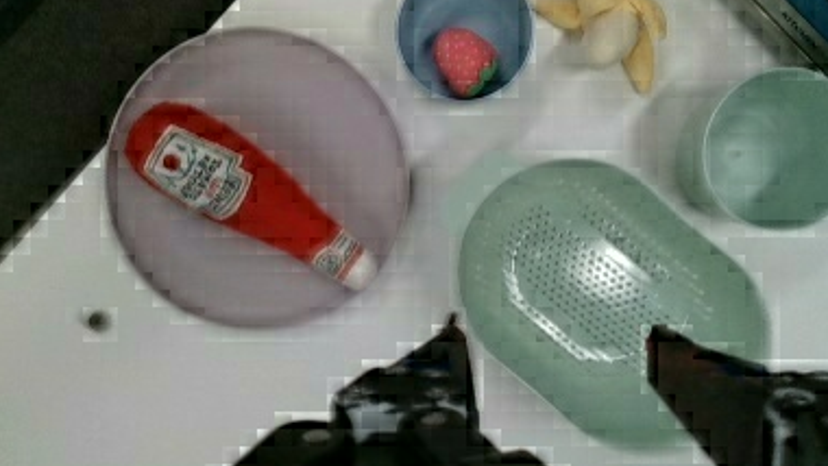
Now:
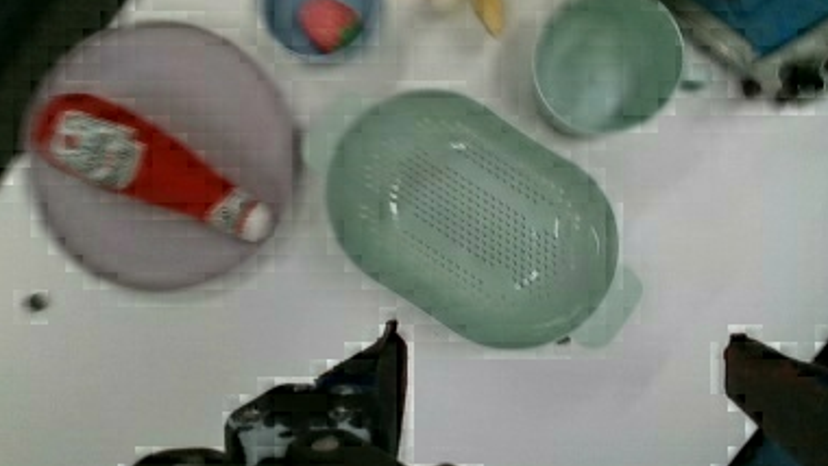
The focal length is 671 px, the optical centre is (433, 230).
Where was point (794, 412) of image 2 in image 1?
on the gripper
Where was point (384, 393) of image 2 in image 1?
on the gripper
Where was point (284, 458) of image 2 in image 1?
on the gripper
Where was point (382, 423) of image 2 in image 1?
on the gripper
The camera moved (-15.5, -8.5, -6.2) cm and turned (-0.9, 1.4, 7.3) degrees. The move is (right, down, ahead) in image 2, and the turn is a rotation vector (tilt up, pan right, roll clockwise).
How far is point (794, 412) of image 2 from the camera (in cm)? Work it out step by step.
In image 1: it moves with the camera, so can't triangulate
Depth ≈ 14.2 cm
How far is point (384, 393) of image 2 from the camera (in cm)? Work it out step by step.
In image 1: it moves with the camera, so can't triangulate
Depth ≈ 12.6 cm
